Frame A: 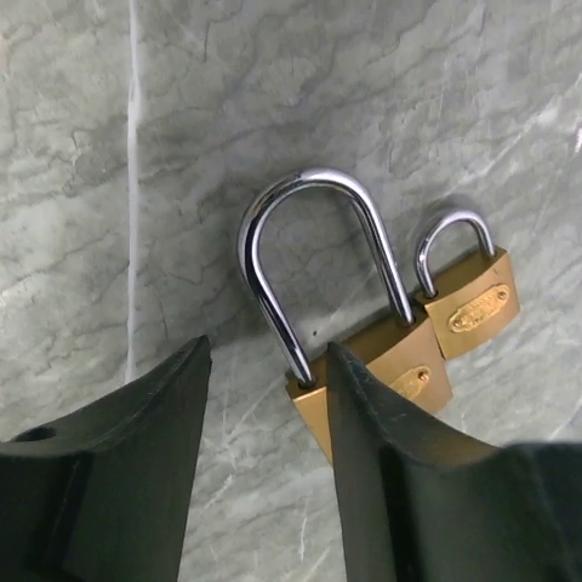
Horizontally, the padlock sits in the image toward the right.
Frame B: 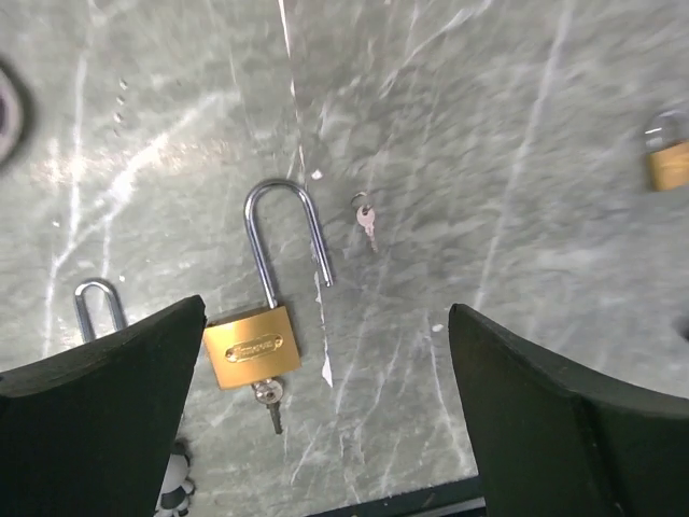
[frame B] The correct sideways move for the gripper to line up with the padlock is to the right.
